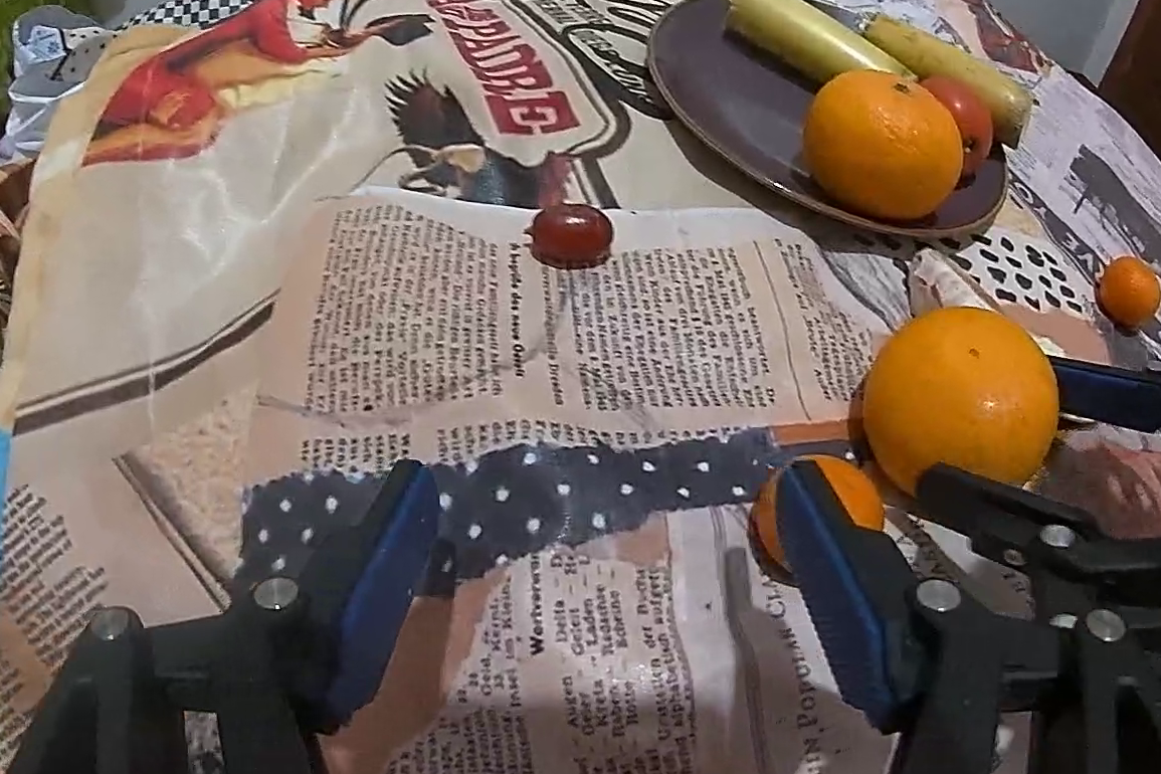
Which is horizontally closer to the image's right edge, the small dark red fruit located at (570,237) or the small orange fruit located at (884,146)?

The small orange fruit.

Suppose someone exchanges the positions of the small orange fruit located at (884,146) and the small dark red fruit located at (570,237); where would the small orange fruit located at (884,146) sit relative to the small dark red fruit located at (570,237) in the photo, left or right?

Left.

